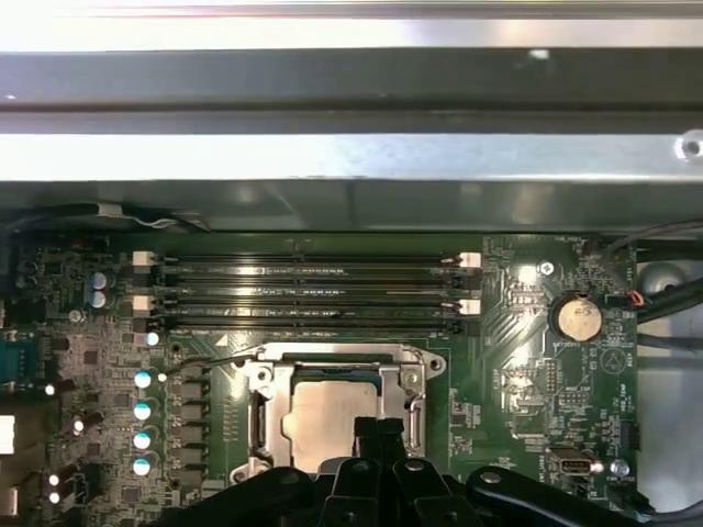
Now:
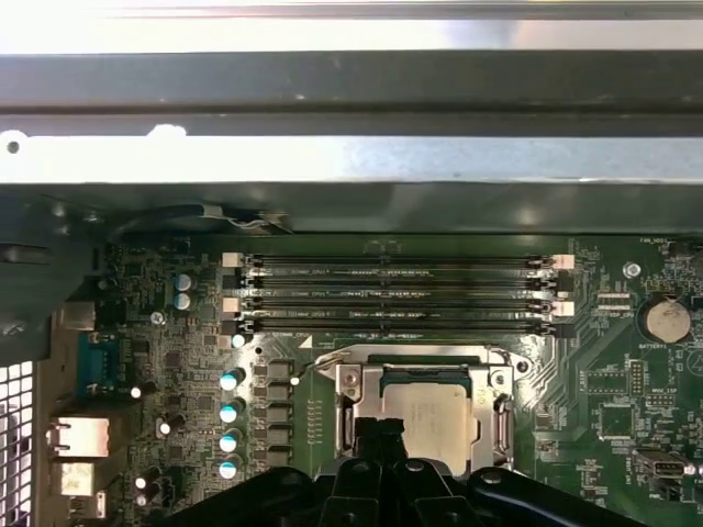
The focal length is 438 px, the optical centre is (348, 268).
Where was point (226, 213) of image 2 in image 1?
[126, 212]
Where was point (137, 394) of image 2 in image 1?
[52, 391]
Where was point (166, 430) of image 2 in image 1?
[80, 427]
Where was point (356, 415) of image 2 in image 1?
[269, 413]
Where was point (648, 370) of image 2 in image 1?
[562, 368]
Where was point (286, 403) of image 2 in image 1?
[201, 400]
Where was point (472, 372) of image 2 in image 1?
[384, 370]
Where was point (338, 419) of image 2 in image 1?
[251, 417]
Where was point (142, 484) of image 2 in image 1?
[55, 481]
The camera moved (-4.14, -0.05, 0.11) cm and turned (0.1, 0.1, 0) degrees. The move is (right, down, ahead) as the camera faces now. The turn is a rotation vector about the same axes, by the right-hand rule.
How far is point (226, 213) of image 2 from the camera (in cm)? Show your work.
Same point in image 1: (126, 212)
Lens distortion: small
Without the rotation = (126, 212) rotated by (-0.1, -0.1, 0) degrees = (125, 213)
Parallax in x = 125 - 226 = -101 px
Pixels from centre = 125 - 348 = -223 px
Depth = (focal length · move right - pixels from centre · move ahead) / parallax = (438 · (-4.14) - (-223) · 0.11) / (-101) = (-1813.32 - (-24.53)) / (-101) = -1788.79 / (-101) = 17.7 cm
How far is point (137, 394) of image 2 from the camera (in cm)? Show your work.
Same point in image 1: (52, 391)
Lens distortion: small
Without the rotation = (52, 391) rotated by (-0.1, -0.1, 0) degrees = (51, 392)
Parallax in x = 51 - 137 = -86 px
Pixels from centre = 51 - 348 = -297 px
Depth = (focal length · move right - pixels from centre · move ahead) / parallax = (438 · (-4.14) - (-297) · 0.11) / (-86) = (-1813.32 - (-32.67)) / (-86) = -1780.65 / (-86) = 20.7 cm
